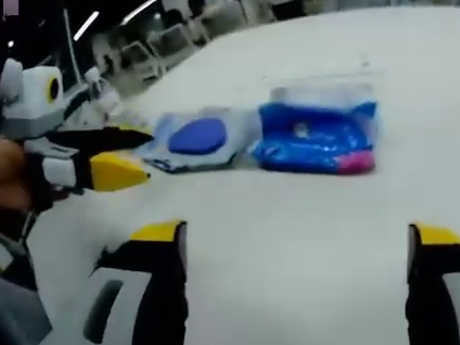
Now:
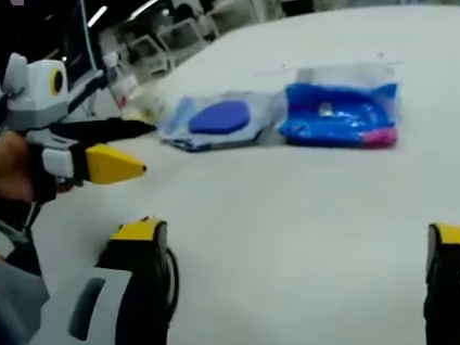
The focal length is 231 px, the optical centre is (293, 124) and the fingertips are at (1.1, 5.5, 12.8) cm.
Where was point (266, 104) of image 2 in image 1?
[243, 123]
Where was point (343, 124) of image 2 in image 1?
[319, 146]
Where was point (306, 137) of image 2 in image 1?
[280, 161]
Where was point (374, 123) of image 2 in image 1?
[352, 144]
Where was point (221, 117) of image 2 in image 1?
[198, 137]
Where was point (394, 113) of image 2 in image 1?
[372, 133]
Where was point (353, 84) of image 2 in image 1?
[329, 103]
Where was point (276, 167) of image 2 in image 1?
[251, 190]
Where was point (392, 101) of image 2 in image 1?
[370, 120]
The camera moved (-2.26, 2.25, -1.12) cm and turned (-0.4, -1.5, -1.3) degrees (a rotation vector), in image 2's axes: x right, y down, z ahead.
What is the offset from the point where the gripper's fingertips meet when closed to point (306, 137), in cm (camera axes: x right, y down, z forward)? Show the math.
In image 1: (280, 161)
Lens distortion: small
Without the rotation = (280, 161) rotated by (0.4, 1.5, 1.3) degrees = (285, 159)
Parallax in y = 159 - 137 = 22 px
Pixels from centre = 159 - 124 = 35 px
Depth = (focal length * move down - pixels from centre * move ahead) / parallax = (231 * 2.25 - 35 * (-1.12)) / 22 = (519.75 - (-39.2)) / 22 = 558.95 / 22 = 25.4 cm
Right of the camera = (x - centre x) * depth / focal length = (306 - 293) * 25.4 / 231 = 1.4 cm
Down from the camera = (y - centre y) * depth / focal length = (137 - 124) * 25.4 / 231 = 1.4 cm
Offset = (right, down, depth) - fingertips = (1.4, 1.4, 25.4) - (1.1, 5.5, 12.8) = (0.3, -4.1, 12.6) cm
If I closed now, would that point be between the fingertips? no
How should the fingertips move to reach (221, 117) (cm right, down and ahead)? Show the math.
In image 1: (198, 137)
Lens distortion: too large to triangulate
Depth ~ 32.9 cm
Right of the camera ~ -10.6 cm
Down from the camera ~ -0.9 cm
Offset = (right, down, depth) - fingertips = (-10.6, -0.9, 32.9) - (1.1, 5.5, 12.8) = (-11.7, -6.4, 20.1) cm
If I closed now, would that point be between the fingertips? no
